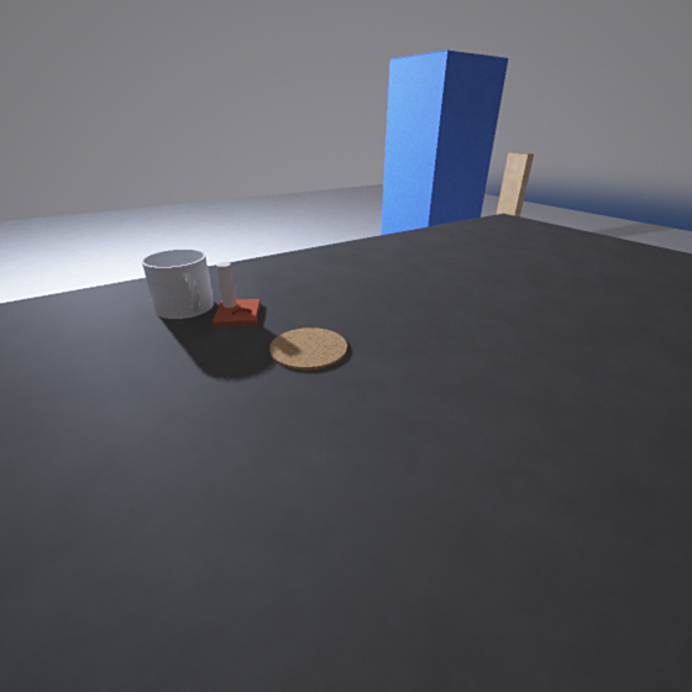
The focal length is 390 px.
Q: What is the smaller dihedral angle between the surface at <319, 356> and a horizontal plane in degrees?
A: ~0 degrees
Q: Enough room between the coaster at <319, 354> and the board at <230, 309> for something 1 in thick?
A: yes
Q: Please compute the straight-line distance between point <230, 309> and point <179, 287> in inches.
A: ~3 in
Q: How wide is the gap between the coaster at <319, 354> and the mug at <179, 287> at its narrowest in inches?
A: ~5 in
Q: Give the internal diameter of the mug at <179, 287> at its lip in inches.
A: ~3 in
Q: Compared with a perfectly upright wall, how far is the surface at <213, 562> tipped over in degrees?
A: ~90 degrees
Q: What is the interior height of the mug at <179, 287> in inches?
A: ~3 in
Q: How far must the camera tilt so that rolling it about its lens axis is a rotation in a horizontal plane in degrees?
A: ~60 degrees
